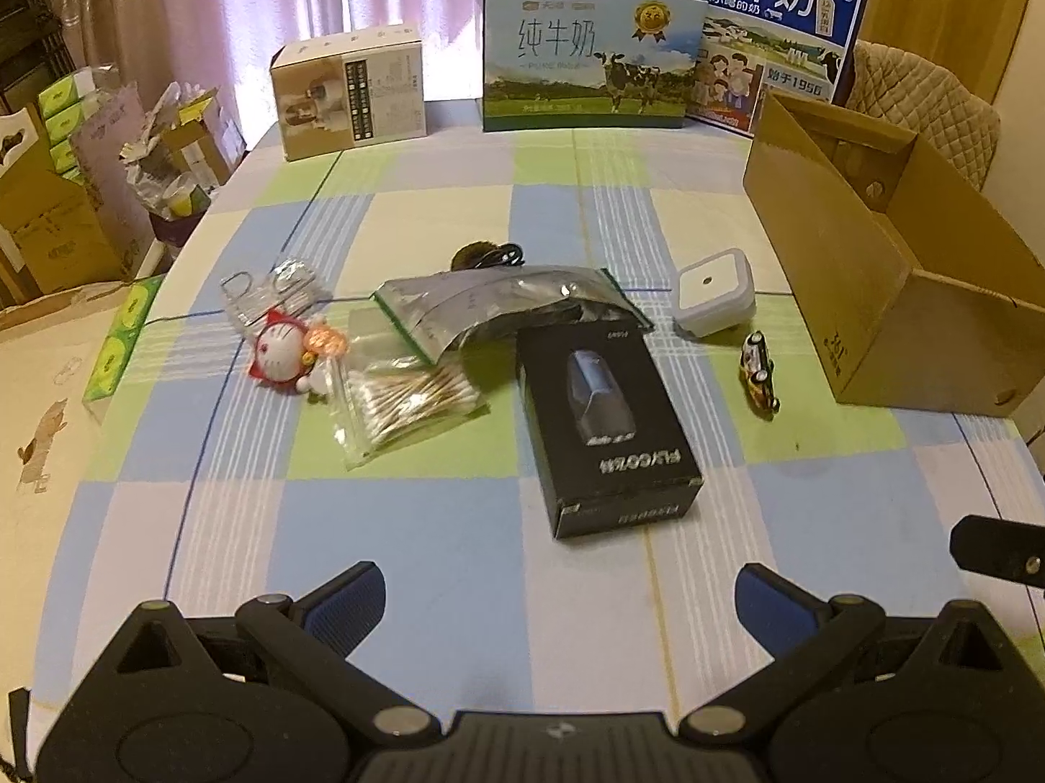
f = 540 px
Would it be correct to say the toy car @ (760, 372) sits farther from the lens than the green packet @ (123, 332)?
No

Assuming the toy car @ (760, 372) and the green packet @ (123, 332) were identical in real size, which would cover more pixels, the toy car @ (760, 372) or the green packet @ (123, 332)?
The toy car

Would a coin placed midway between the toy car @ (760, 372) and the green packet @ (123, 332) be on the right of the green packet @ (123, 332) in the photo?
Yes

